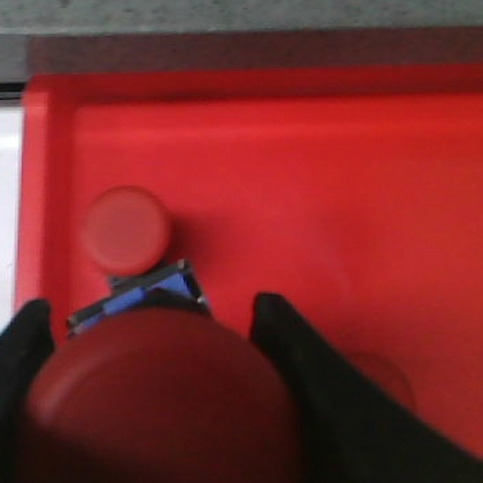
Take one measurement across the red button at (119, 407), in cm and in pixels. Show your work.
True size ≈ 3.3 cm
Edges: (25, 407), (294, 407)
Size in the image = 294 - 25 = 269 px
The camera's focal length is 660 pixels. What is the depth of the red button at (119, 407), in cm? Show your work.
Depth = focal length * true size / size in the image = 660 * 3.3 / 269 = 8.1 cm
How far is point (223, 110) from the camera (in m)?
0.372
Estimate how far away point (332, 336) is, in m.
0.334
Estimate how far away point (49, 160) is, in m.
0.340
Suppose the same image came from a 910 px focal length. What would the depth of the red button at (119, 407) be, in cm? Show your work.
Depth = focal length * true size / size in the image = 910 * 3.3 / 269 = 11.2 cm
